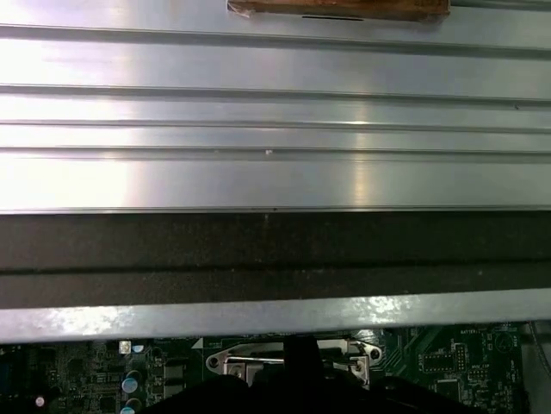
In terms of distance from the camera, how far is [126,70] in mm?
222

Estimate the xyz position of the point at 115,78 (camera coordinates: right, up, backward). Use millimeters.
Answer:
(-104, 87, -221)

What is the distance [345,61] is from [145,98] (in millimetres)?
138

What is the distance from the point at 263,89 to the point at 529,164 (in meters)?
0.200

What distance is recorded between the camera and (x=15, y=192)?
214 millimetres

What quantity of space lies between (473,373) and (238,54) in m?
0.253

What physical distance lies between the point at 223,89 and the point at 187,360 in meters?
0.170

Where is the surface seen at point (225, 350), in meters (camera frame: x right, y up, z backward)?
(-0.028, -0.079, -0.193)

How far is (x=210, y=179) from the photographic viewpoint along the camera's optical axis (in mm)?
227

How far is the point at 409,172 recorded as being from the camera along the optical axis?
23.9 centimetres

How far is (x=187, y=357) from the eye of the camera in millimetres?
191

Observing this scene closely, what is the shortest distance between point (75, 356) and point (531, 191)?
0.313m

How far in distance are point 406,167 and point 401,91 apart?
5.3 cm

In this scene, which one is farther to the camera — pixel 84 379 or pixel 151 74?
pixel 151 74

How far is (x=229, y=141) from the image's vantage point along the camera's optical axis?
0.227 m

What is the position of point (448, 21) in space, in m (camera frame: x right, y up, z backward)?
(0.127, 0.138, -0.246)

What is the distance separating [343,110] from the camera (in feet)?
0.770

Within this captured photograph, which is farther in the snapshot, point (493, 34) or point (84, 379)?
point (493, 34)

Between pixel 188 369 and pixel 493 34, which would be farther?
pixel 493 34

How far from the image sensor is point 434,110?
0.241 meters

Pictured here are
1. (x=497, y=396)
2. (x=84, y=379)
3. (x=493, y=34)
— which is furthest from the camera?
(x=493, y=34)

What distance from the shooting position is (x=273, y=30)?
233mm

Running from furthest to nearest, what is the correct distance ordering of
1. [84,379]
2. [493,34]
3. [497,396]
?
[493,34] > [497,396] > [84,379]
